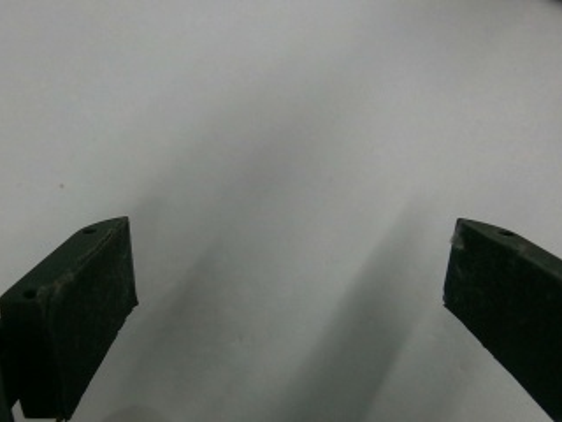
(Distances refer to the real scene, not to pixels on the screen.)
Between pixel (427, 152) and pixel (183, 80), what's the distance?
Roughly 9.1 centimetres in a straight line.
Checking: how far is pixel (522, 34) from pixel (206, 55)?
approx 12.5 centimetres
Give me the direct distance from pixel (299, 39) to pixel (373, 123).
They're about 4.4 centimetres apart.
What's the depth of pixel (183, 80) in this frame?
I'd say 13.8 centimetres.
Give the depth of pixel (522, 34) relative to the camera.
15.6 centimetres.
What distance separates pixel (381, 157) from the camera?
13.5 centimetres from the camera.
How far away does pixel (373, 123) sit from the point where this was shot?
13.9 centimetres from the camera.
